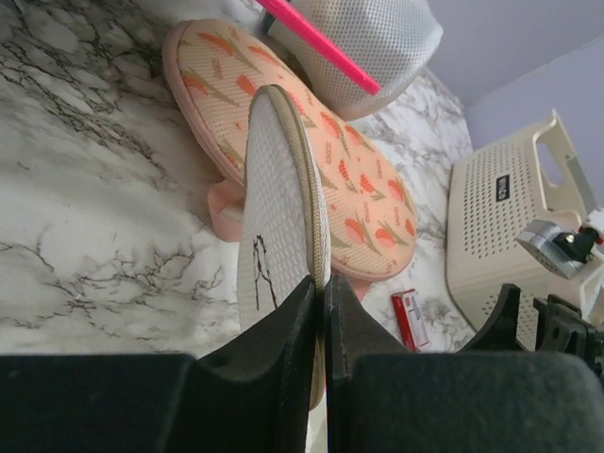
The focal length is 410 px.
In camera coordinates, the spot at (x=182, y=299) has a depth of 29 centimetres.
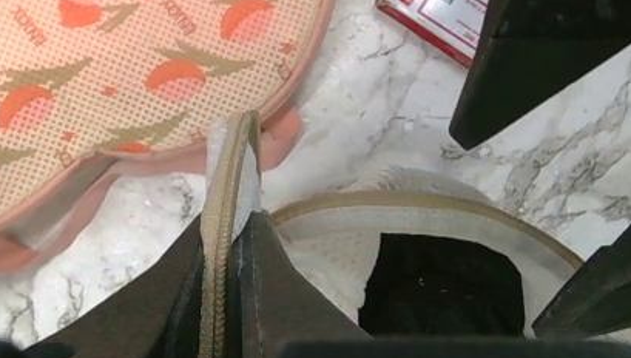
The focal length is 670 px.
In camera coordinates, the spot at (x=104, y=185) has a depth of 36 centimetres.
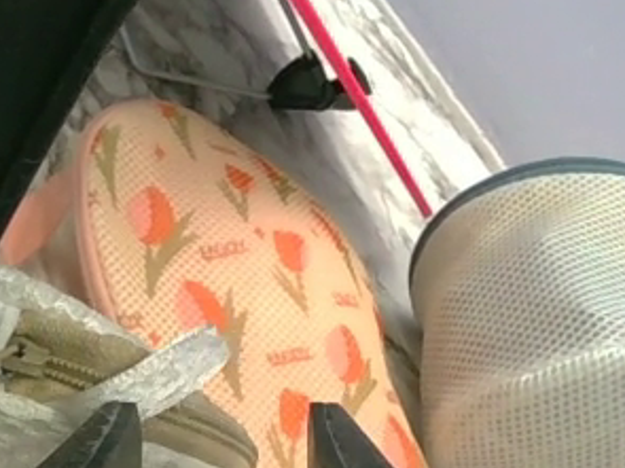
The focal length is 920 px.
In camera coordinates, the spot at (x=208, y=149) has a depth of 42 centimetres.
